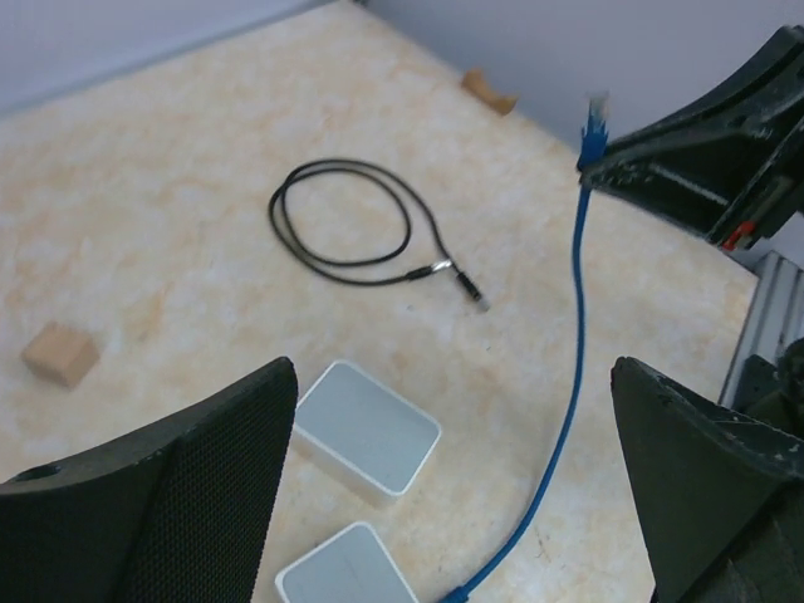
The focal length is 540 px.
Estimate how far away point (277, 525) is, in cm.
37.5
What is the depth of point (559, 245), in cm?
62.6
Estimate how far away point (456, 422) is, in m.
0.461
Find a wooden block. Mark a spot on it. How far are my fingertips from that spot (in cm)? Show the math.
Where the fingertips would meet: pixel (454, 372), depth: about 14.9 cm
Wooden block: pixel (59, 354), depth: about 36.6 cm
Ahead = object depth - fingertip depth = 36.6 - 14.9 = 21.7 cm
Right of the fingertips: about -27.0 cm
Down from the fingertips: about 1.7 cm
Distance = sqrt(ahead^2 + right^2 + down^2) = sqrt(21.7^2 + (-27.0)^2 + 1.7^2) = 34.7 cm
